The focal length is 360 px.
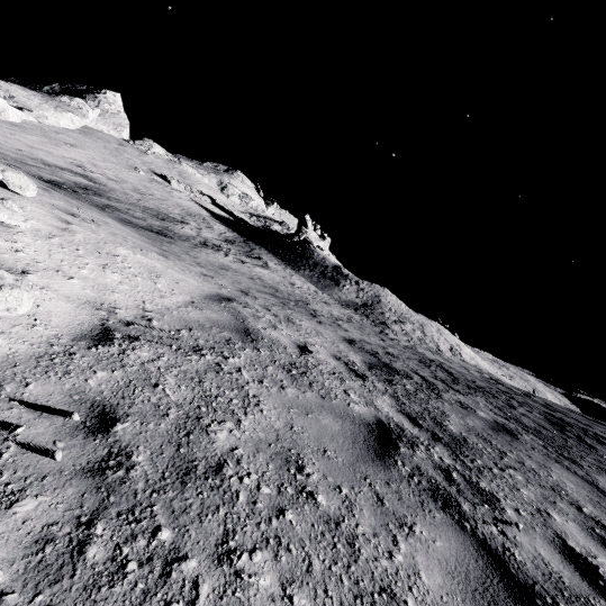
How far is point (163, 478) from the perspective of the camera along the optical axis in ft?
7.00

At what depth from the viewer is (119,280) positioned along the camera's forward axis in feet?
15.7

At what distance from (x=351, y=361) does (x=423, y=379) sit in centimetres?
240

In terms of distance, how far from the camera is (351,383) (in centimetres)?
544

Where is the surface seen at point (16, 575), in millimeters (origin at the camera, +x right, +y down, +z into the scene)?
(-1105, 1048, 1385)

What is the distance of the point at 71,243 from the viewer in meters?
4.79

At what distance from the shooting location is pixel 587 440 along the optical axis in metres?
8.83

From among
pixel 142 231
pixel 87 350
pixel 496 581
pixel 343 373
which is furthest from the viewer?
pixel 142 231

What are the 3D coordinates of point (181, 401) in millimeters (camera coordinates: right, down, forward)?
(-1005, 819, 2974)

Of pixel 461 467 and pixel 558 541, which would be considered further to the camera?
pixel 461 467

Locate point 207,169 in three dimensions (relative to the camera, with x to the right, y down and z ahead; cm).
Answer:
(-1440, -2013, 5410)

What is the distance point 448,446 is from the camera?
4666mm

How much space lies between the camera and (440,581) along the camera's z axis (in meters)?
2.26

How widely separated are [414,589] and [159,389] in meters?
2.28

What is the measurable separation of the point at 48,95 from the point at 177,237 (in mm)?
31294

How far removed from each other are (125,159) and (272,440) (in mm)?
39211

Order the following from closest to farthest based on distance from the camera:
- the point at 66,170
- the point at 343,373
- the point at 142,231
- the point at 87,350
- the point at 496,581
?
the point at 496,581, the point at 87,350, the point at 343,373, the point at 142,231, the point at 66,170

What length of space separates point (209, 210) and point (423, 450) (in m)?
36.4

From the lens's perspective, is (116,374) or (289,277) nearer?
(116,374)

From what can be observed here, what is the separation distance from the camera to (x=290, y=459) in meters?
2.84

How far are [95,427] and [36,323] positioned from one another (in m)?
1.38

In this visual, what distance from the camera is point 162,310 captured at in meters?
4.84

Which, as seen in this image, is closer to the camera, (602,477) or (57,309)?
(57,309)
